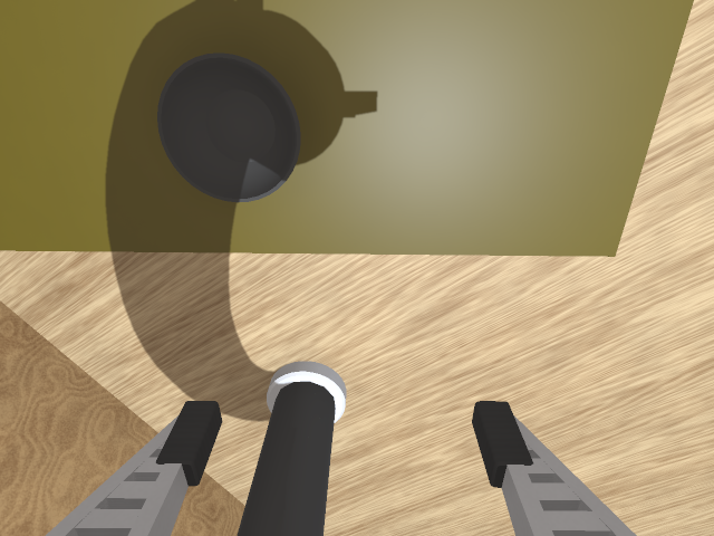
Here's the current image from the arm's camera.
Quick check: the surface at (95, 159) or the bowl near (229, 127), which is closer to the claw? It's the bowl near (229, 127) that's closer.
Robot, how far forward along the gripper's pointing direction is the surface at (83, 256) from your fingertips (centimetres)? 29.6 cm along the approach axis.
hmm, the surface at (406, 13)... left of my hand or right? Right for the surface at (406, 13).
